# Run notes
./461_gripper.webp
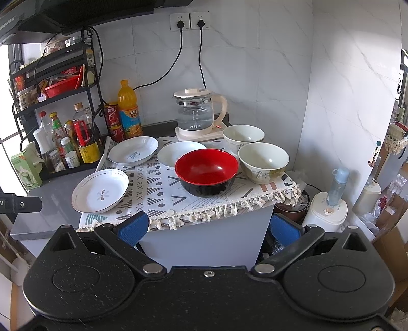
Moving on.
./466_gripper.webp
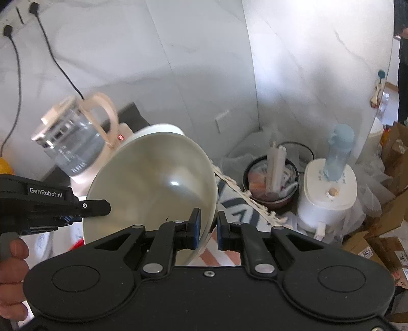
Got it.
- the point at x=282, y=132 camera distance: 0.905 m
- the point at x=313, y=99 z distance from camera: 0.629 m
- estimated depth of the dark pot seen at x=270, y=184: 0.668 m
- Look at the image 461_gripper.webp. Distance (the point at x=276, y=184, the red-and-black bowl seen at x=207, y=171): 0.207 m
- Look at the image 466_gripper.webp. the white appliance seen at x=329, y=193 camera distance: 0.501 m
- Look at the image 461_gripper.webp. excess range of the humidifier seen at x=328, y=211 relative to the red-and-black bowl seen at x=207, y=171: 0.181 m
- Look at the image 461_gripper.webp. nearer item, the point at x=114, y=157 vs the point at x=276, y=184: the point at x=276, y=184
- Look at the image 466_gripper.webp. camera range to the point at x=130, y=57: 0.452 m
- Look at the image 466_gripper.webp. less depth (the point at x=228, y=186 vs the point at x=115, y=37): the point at x=228, y=186
